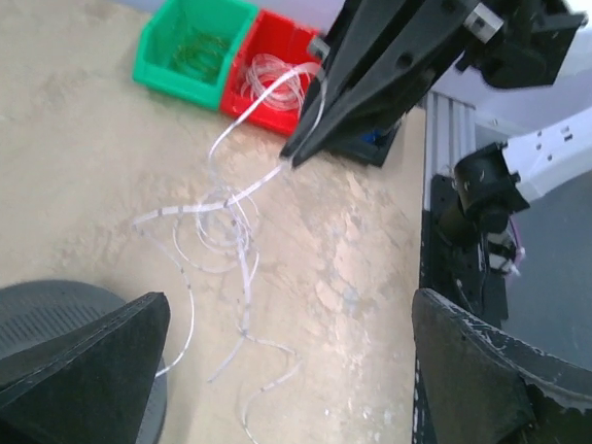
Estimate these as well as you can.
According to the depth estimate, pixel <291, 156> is 24.5 centimetres from the camera.
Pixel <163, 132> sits 59.9 centimetres from the camera.
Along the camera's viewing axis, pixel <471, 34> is 24.3 centimetres out.
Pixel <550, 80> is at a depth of 32.9 centimetres.
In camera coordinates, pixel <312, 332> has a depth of 50.0 centimetres.
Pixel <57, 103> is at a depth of 58.4 centimetres.
